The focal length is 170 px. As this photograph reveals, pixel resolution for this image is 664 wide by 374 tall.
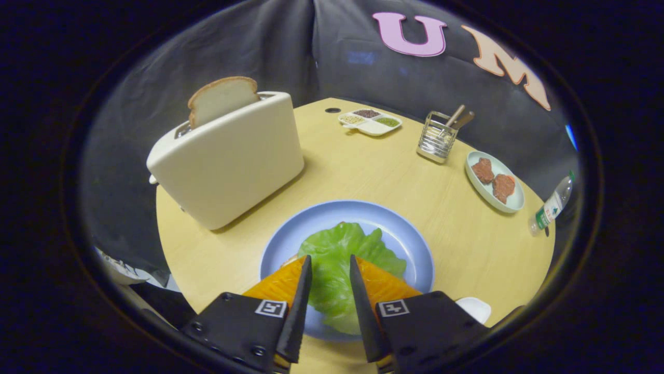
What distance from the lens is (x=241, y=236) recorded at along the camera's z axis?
0.761ft

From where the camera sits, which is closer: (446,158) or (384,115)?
(446,158)

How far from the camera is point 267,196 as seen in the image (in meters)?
0.28

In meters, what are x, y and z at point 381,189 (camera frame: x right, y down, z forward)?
(0.080, -0.008, 0.298)

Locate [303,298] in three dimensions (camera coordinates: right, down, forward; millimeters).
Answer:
(-20, 74, 84)

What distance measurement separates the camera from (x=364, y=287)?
0.305ft

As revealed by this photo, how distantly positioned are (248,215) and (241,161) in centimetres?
11.3

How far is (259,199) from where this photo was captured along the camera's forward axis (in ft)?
0.86

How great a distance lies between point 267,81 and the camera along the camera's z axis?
0.53 meters

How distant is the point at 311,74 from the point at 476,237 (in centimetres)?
93.0

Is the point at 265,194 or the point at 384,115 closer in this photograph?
the point at 265,194

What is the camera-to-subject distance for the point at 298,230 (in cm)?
21.9

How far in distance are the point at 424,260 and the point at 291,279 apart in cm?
16.8

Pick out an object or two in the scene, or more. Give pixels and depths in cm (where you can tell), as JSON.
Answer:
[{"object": "leafy greens", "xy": [339, 259], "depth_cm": 15.3}, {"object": "wire utensil holder", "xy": [436, 139]}, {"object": "pale oval tray", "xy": [510, 202]}, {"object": "little divided dish", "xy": [371, 124], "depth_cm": 42.7}, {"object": "blue plate", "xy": [404, 234], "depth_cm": 21.4}, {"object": "round wooden table", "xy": [456, 229], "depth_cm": 23.8}]

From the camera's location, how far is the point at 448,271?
0.624 ft

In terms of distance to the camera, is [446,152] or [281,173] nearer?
[281,173]

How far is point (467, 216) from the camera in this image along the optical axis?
251 millimetres

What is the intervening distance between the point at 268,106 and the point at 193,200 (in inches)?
6.68
